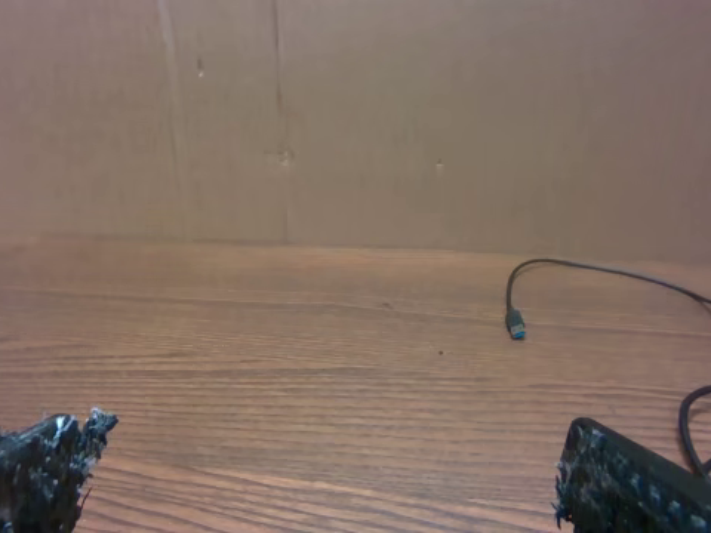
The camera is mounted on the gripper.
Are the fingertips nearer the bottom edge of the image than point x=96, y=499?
no
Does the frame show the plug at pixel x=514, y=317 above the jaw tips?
yes
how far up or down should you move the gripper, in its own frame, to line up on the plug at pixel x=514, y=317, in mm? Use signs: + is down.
169
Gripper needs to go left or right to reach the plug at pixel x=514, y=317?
right
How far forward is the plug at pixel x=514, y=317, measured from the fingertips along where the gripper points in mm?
331
